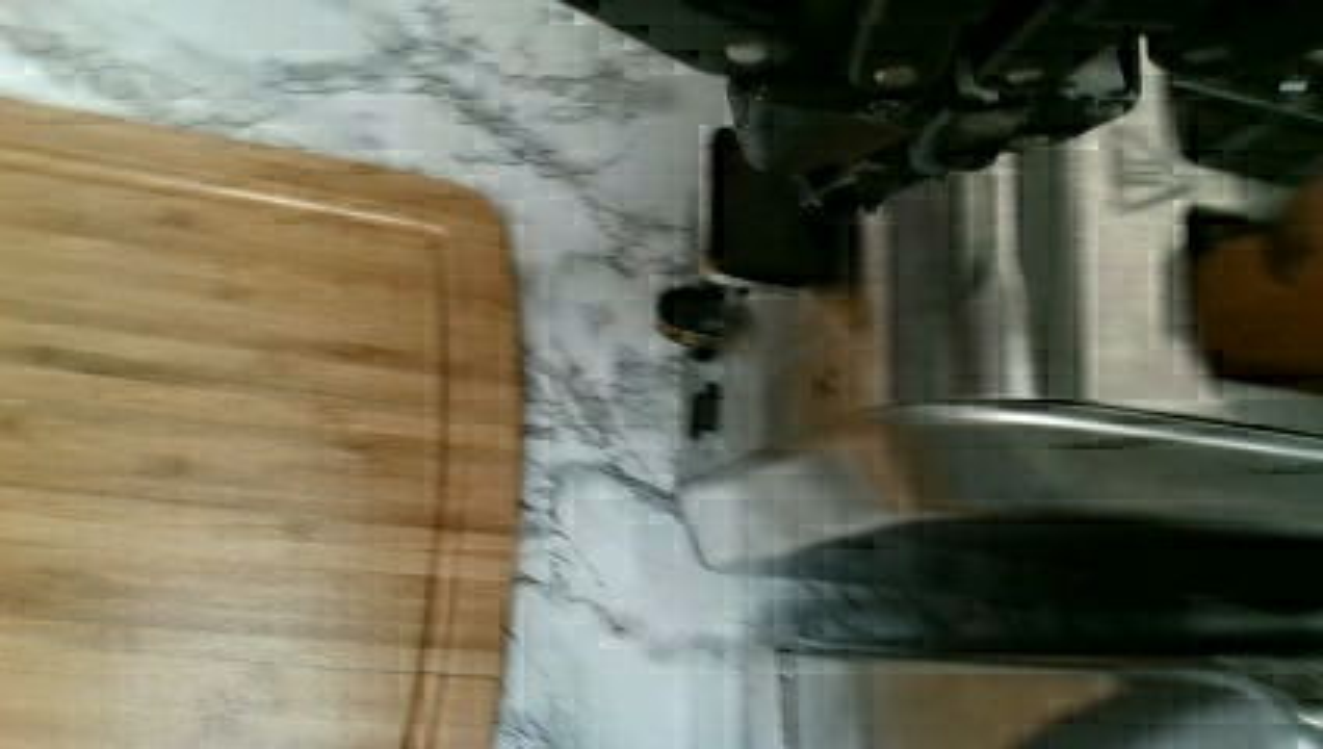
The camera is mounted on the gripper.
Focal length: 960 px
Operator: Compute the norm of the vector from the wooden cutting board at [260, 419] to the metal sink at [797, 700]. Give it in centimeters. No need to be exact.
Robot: 19 cm.
